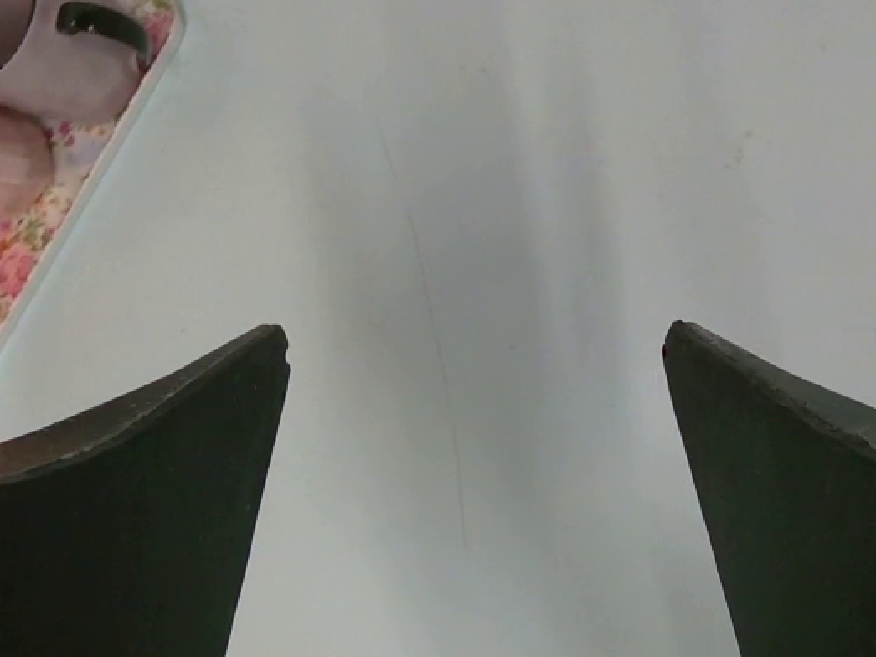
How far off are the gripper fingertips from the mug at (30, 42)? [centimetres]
31.2
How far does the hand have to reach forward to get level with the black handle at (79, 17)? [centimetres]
22.4
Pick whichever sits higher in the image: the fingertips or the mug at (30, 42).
the mug at (30, 42)
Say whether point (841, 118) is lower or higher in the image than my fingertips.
higher
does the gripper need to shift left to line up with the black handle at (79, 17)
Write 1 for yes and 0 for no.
1
